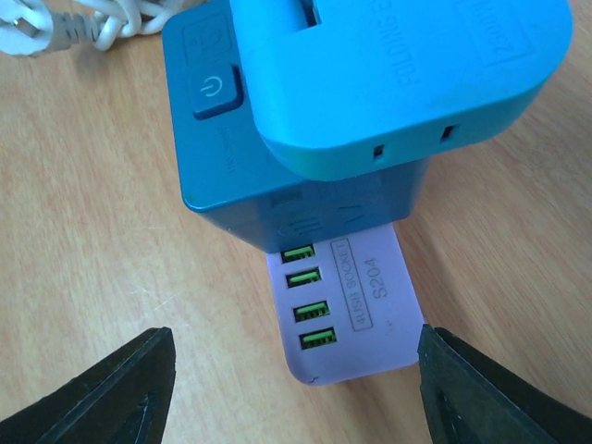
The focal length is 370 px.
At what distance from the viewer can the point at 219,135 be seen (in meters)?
0.08

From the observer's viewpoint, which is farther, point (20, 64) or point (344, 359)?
point (20, 64)

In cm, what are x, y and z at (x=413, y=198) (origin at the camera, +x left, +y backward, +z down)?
(-3.7, -11.2, -0.6)

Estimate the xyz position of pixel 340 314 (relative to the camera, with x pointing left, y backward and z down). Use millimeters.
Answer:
(-16, -126, 33)

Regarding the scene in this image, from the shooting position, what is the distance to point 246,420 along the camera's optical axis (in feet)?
0.49

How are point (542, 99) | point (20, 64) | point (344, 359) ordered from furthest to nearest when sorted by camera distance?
point (20, 64) > point (542, 99) > point (344, 359)

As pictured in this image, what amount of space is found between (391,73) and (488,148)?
0.13 metres

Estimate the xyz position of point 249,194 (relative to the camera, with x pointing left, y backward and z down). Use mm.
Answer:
(9, -79, -5)

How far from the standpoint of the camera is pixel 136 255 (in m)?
0.18

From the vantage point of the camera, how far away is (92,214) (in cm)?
19.4

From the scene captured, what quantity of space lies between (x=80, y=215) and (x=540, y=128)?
0.23 metres

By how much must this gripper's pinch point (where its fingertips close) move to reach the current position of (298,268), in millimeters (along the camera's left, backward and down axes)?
(-1, -38, -16)

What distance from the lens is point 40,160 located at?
8.39 inches

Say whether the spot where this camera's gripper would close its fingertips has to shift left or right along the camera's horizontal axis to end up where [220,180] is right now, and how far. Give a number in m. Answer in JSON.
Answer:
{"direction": "left", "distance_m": 0.017}

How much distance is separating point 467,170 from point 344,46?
123 mm

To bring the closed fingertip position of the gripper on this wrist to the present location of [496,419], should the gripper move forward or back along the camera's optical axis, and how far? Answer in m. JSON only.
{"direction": "back", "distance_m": 0.036}

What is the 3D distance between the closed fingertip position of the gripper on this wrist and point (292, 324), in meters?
0.03

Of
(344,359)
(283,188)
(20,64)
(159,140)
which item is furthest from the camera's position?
(20,64)

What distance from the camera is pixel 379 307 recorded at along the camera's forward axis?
0.12m

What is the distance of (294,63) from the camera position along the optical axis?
6.5 centimetres

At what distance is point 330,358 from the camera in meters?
0.12

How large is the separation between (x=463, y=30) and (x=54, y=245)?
21.0 centimetres

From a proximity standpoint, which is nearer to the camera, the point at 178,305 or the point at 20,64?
the point at 178,305

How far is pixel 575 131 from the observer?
0.16 metres

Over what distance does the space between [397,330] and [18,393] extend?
0.18 meters

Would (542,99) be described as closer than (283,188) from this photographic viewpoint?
No

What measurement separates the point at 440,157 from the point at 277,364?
119 millimetres
